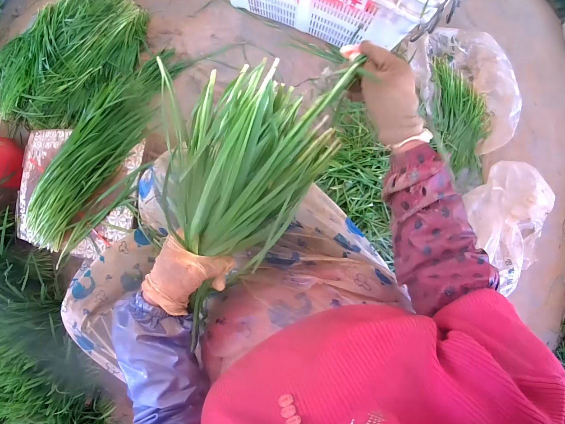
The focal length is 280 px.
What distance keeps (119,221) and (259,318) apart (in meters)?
0.430

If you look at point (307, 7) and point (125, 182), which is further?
point (307, 7)

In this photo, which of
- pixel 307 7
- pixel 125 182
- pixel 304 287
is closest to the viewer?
pixel 304 287

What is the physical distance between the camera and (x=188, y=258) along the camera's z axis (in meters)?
0.291

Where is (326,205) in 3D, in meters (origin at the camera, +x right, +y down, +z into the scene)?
(0.074, -0.011, 0.460)

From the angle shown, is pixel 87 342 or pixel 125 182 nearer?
pixel 87 342

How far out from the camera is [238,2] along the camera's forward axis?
2.497 feet

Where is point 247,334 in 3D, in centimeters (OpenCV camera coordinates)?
(-3.8, 14.0, 29.4)

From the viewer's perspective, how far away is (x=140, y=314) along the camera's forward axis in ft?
0.853

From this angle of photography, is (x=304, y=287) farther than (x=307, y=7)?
No

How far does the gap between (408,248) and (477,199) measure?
63.6cm

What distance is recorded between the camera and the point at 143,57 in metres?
0.801

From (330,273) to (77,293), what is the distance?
0.435 metres

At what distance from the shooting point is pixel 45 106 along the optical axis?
628mm

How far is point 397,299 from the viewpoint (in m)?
0.335

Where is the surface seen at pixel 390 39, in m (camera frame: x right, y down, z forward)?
(0.325, -0.503, 0.651)

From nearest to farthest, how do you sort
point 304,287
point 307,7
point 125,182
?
point 304,287
point 125,182
point 307,7

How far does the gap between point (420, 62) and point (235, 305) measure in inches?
37.55

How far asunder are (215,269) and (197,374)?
142mm

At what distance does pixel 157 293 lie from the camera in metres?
0.265

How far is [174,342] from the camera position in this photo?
10.63 inches

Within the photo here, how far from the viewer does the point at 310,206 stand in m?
0.446

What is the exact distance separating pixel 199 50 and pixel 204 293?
0.865m
